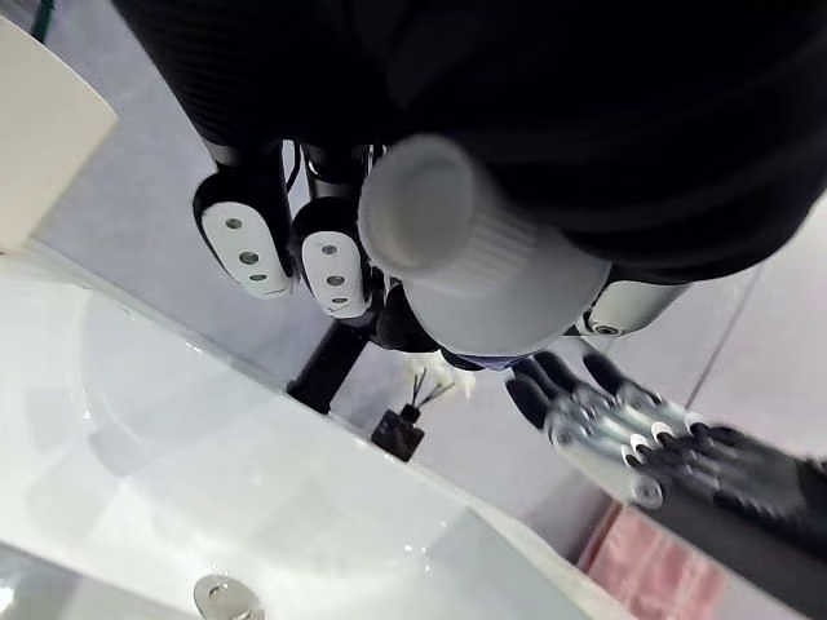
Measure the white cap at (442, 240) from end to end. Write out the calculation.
Physical size ≈ 4.5 cm
Edge pixels: (364, 180), (562, 332)
Size in the image = √((562 - 364)² + (332 - 180)²) = 250 px
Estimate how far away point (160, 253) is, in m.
0.403
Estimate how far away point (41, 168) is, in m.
0.222
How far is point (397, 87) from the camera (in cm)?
5.6
